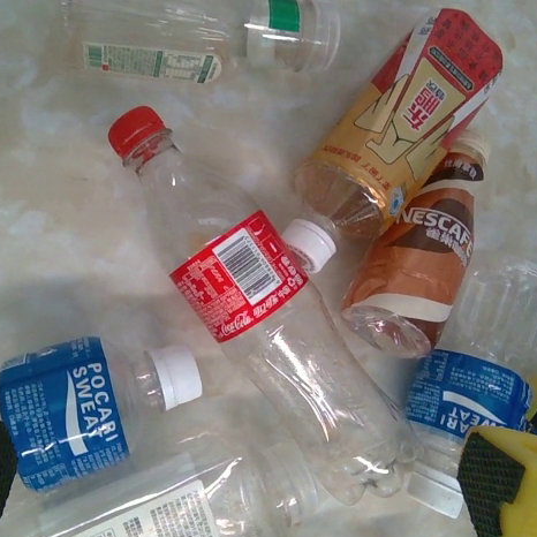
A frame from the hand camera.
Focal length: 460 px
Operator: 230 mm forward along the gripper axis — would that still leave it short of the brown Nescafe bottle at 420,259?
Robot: No.
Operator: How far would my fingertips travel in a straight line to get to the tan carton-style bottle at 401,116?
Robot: ~224 mm.
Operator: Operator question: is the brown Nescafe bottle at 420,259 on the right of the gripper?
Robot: Yes.
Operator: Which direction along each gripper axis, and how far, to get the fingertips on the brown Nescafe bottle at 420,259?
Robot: Right 103 mm / down 29 mm / forward 164 mm.
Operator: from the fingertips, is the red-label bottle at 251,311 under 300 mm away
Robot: Yes.
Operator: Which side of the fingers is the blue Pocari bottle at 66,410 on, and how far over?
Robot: Left 72 mm.
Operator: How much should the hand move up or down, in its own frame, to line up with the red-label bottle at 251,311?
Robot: Down 40 mm.
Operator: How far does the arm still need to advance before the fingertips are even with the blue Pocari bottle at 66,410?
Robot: ~78 mm.
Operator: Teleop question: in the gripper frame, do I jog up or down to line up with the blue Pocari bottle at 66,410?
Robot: Down.
